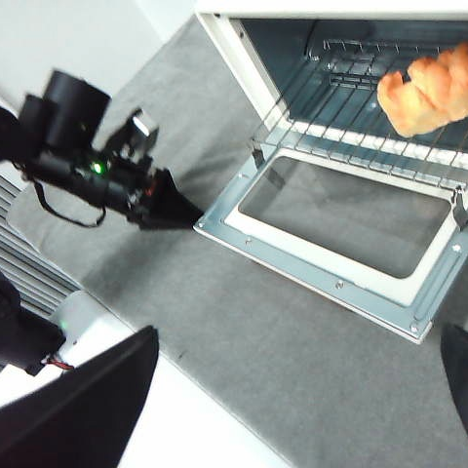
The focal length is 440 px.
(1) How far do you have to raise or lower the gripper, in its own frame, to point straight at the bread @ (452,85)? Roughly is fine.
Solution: Move 2 inches up.
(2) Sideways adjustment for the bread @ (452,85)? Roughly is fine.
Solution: Approximately 5 inches to the right.
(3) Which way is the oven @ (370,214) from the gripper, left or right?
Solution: Right, judging by the image.
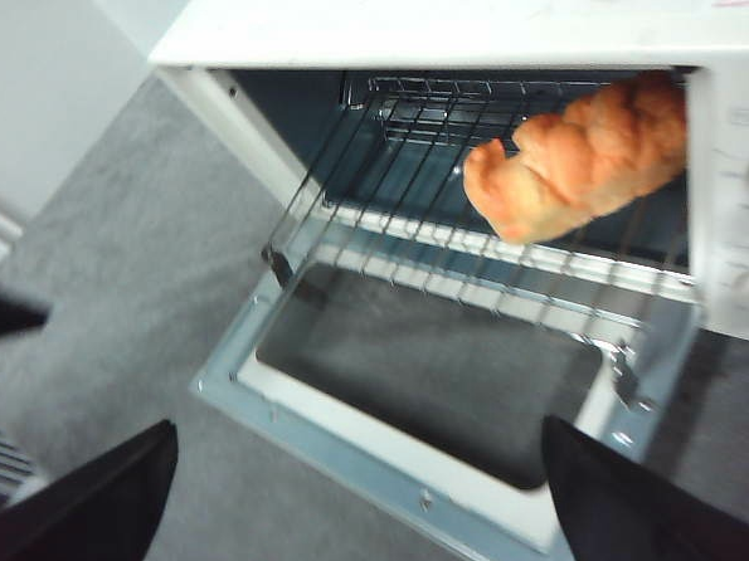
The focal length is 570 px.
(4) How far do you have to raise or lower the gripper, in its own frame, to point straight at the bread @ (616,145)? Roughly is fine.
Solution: Move 2 inches up.
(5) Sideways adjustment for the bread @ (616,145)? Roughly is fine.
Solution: Approximately 4 inches to the right.
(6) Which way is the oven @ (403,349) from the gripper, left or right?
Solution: Right, judging by the image.
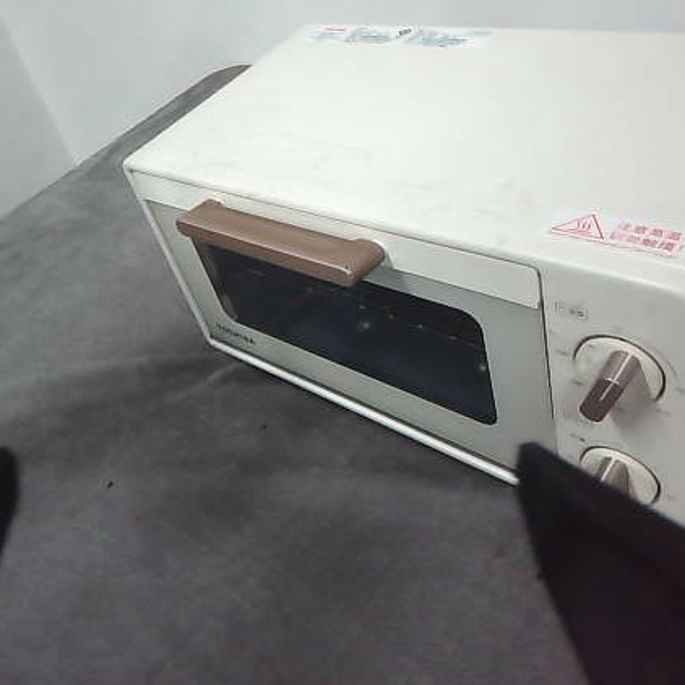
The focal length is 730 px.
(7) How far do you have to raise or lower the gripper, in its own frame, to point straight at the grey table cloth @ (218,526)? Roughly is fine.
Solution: Move 10 inches down.
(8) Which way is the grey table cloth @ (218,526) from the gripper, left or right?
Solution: Left, judging by the image.
